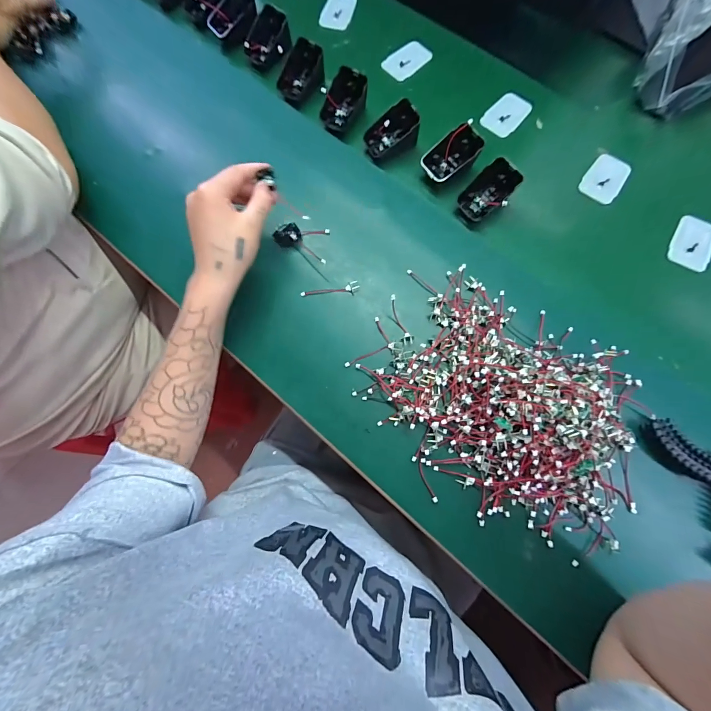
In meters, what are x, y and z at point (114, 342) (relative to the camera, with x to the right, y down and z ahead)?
(-0.367, -0.020, 0.501)

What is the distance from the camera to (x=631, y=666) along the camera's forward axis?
0.247 meters

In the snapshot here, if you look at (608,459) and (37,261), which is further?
(37,261)

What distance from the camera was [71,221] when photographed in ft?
1.363

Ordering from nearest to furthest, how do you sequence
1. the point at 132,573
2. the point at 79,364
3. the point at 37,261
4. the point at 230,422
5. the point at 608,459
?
the point at 132,573 → the point at 608,459 → the point at 37,261 → the point at 79,364 → the point at 230,422

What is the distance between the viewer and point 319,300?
38.8 cm

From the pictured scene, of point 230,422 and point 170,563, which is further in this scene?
point 230,422

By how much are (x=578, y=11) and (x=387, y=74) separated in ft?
1.147

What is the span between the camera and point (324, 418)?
1.181 feet

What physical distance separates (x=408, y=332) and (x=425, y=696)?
292 mm

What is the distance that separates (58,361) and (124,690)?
0.458 metres

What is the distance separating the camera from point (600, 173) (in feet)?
1.376

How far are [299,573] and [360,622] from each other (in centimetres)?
5.6

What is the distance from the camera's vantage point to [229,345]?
1.228 feet

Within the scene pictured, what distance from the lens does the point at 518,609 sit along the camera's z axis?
32.6 centimetres

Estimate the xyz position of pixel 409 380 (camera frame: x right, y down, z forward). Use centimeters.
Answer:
(5.9, 2.7, 35.6)

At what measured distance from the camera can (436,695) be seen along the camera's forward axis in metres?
0.209

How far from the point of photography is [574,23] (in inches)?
21.03

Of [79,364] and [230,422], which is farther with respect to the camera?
[230,422]

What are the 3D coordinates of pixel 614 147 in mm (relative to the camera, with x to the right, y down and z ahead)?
(404, -324, 512)

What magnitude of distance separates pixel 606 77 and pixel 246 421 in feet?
3.894

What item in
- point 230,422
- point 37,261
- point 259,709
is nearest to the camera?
point 259,709

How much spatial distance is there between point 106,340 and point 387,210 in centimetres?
44.8
